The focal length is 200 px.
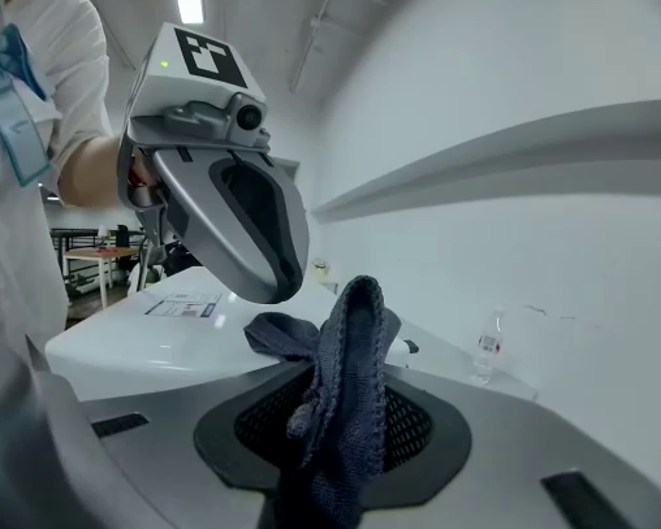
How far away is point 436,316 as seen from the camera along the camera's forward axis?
0.772 metres

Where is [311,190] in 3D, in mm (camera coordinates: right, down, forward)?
(-245, -954, 2433)

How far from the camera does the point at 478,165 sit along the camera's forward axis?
1.967 ft

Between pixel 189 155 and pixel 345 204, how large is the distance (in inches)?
68.95

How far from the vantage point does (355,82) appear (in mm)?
1304

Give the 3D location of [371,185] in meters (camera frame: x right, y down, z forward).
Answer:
(0.251, -0.490, 1.145)

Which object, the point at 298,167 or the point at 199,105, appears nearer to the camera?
the point at 199,105

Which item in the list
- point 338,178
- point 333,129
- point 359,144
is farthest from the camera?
point 333,129

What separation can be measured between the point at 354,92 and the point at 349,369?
1928 mm

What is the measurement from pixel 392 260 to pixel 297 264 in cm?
105.7

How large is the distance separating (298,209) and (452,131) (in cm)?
75.3

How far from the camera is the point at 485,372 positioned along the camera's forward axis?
420mm

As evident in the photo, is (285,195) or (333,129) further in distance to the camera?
(333,129)

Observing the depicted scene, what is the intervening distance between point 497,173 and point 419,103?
0.472 m

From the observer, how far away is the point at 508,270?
0.504 m

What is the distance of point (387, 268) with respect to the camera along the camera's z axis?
44.45 inches

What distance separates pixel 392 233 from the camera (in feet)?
3.619

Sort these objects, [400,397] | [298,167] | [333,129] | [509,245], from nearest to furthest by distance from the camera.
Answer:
[400,397] → [509,245] → [333,129] → [298,167]

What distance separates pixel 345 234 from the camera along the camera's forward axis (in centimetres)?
170.8

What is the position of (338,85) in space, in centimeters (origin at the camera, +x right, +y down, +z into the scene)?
(7.6, -192.2, 167.0)

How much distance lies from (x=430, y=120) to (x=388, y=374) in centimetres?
92.9

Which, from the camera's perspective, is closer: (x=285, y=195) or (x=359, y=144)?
(x=285, y=195)

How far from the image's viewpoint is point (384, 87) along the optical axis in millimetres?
932
